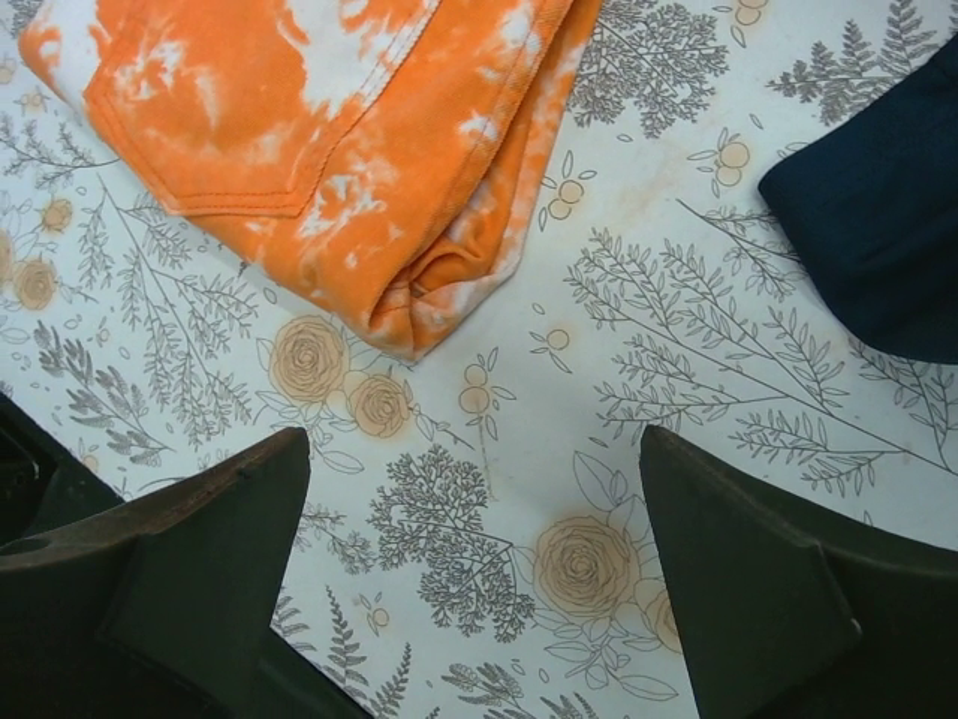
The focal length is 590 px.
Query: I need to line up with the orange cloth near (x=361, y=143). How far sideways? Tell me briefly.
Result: 0.043m to the left.
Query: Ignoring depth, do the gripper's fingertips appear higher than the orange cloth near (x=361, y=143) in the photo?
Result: Nope.
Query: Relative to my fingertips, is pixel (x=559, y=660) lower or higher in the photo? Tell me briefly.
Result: In the photo, pixel (x=559, y=660) appears lower than the fingertips.
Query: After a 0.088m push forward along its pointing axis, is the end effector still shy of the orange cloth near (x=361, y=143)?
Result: Yep
